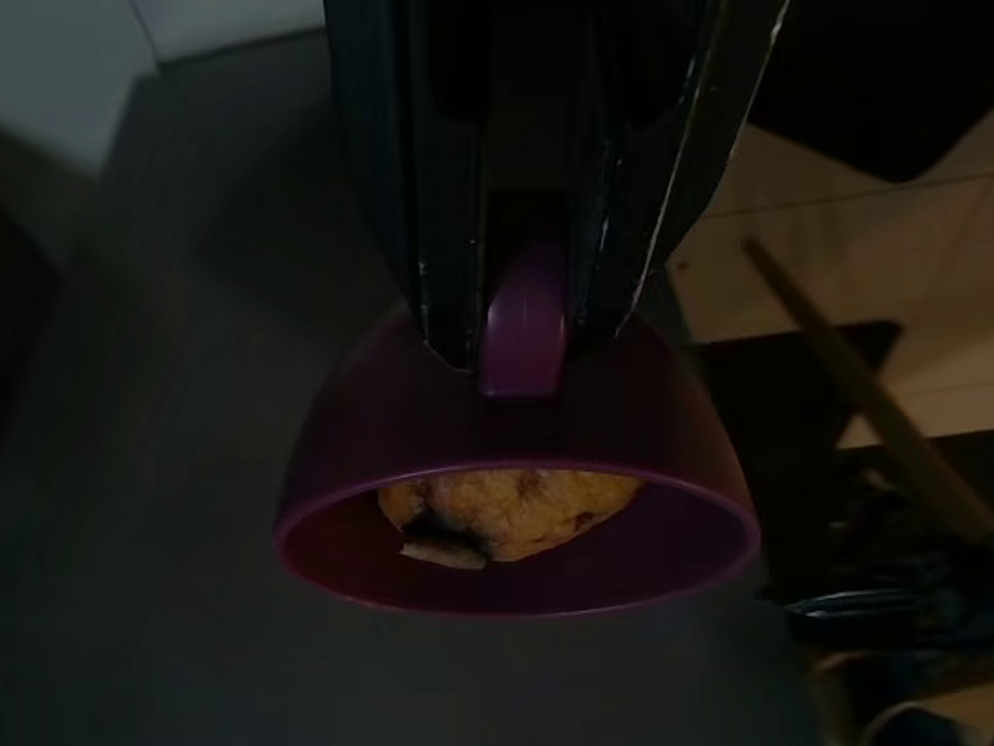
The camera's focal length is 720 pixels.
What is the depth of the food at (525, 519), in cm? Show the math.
Physical span ≈ 5.1 cm
Opposite edges: (388, 519), (607, 519)
Span in pixels = 607 - 388 = 219 px
Distance = focal length * physical span / span in pixels = 720 * 5.1 / 219 = 16.8 cm
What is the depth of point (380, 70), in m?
0.07
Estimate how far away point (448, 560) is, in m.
0.17
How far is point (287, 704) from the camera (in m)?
0.43
